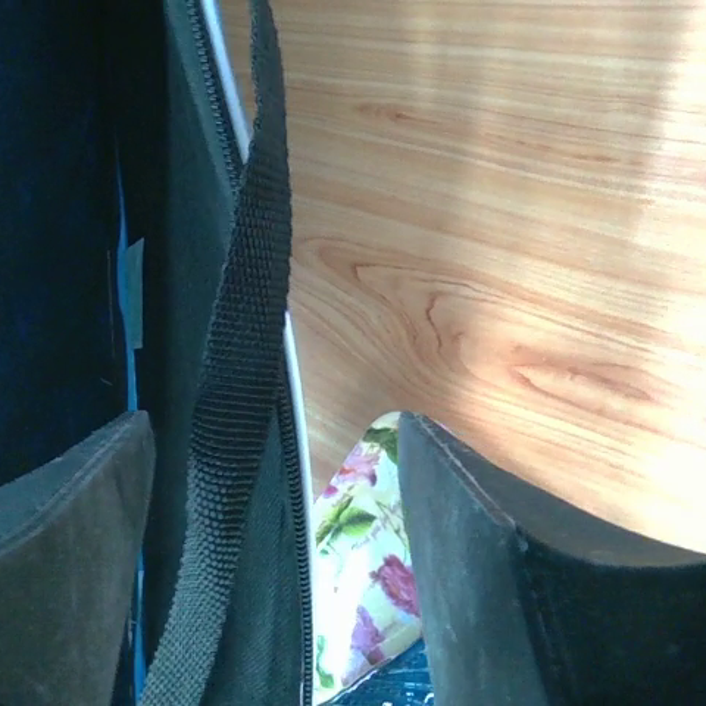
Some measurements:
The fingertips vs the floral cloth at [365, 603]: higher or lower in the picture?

higher

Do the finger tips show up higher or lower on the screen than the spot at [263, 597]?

higher

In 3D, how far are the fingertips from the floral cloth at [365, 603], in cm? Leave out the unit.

21.9

